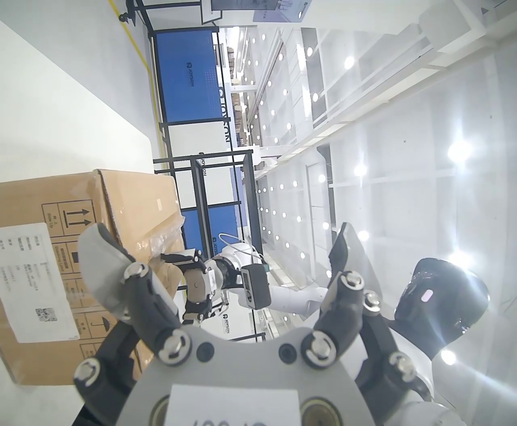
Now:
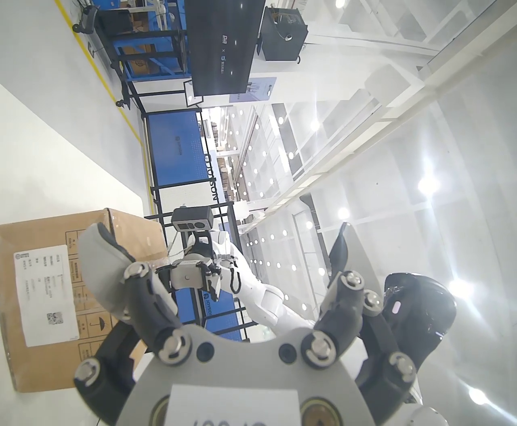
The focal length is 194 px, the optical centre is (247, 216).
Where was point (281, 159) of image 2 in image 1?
[303, 101]
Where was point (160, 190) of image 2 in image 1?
[170, 127]
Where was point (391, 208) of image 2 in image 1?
[414, 171]
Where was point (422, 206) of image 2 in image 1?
[446, 173]
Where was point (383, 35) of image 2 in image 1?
out of view
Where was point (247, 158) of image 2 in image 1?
[265, 96]
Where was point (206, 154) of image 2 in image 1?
[220, 87]
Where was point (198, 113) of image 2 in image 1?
[215, 33]
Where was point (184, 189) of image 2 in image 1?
[196, 128]
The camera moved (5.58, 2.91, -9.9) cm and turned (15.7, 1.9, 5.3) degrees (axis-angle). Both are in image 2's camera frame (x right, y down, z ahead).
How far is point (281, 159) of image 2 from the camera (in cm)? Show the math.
In image 1: (303, 101)
Lens distortion: small
Without the rotation = (303, 101) rotated by (-15.7, -1.9, -5.3) degrees = (283, 161)
Disparity in x = 283 - 281 = 2 px, too small to triangulate
Estimated depth: about 544.4 cm
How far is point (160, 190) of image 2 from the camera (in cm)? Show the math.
In image 1: (170, 127)
Lens distortion: small
Without the rotation = (170, 127) rotated by (-15.7, -1.9, -5.3) degrees = (164, 192)
Disparity in x = 164 - 160 = 4 px, too small to triangulate
Estimated depth: about 328.2 cm
